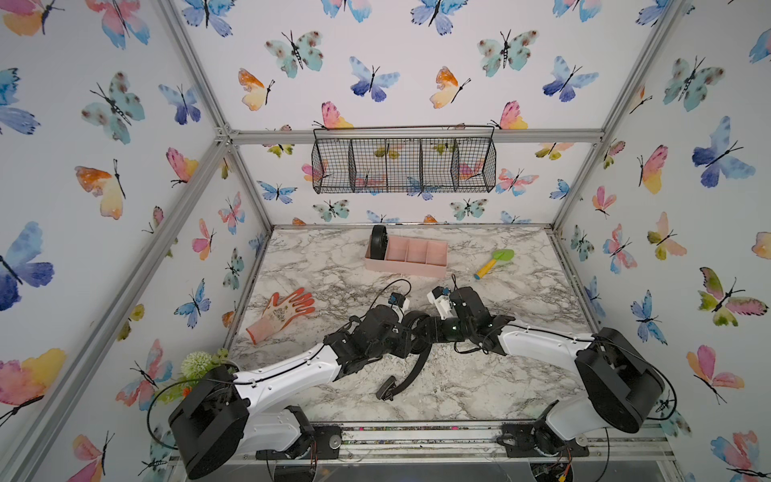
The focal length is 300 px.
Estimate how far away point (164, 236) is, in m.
0.665
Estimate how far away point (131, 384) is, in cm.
64.6
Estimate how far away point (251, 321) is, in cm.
96.9
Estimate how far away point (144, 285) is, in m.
0.611
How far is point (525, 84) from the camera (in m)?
0.866
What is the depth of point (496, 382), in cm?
85.1
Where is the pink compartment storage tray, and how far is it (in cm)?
(410, 255), 114.4 cm
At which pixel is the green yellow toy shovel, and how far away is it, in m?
(502, 255), 1.117 m
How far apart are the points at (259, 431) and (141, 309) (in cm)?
41.2
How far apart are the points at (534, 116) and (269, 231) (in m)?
1.060
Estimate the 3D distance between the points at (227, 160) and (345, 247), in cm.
48.6
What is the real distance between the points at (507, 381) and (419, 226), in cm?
66.1
